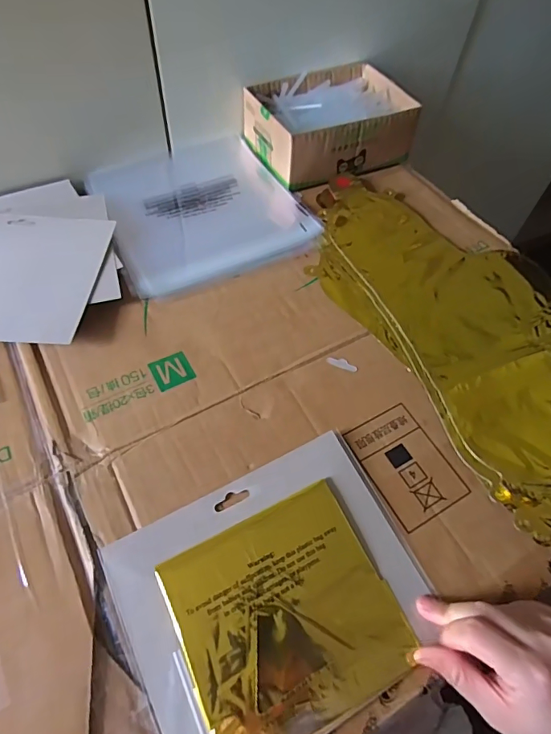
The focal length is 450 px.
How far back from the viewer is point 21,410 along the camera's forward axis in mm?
378

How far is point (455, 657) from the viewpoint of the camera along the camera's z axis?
28.1 cm

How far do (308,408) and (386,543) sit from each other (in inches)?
4.82

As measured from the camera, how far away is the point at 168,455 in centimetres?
35.7

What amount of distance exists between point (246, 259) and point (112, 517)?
0.291 m

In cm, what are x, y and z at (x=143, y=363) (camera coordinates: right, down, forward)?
(-11.9, -0.3, 40.6)

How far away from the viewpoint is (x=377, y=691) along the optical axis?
28.7cm

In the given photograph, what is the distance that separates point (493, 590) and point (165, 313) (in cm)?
36.0

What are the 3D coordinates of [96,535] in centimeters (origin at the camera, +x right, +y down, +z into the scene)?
(-12.9, 12.1, 32.4)

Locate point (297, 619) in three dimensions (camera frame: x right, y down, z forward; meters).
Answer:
(0.015, 0.168, 0.299)

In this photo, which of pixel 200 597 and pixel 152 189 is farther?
pixel 152 189

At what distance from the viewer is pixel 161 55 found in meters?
0.633

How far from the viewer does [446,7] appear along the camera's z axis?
0.626 meters

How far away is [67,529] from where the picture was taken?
32.6 cm

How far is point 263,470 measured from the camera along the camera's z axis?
13.75 inches

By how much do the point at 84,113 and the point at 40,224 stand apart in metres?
0.296

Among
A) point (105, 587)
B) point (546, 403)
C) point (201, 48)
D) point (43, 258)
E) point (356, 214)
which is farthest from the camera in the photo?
point (201, 48)

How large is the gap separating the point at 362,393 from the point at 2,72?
0.645 meters

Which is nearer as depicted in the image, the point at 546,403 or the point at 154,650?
the point at 154,650

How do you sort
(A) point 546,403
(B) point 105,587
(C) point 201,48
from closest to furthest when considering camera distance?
1. (B) point 105,587
2. (A) point 546,403
3. (C) point 201,48

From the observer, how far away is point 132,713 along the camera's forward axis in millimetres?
275

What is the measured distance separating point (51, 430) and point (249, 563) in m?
0.193

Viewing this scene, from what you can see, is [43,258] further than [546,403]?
Yes
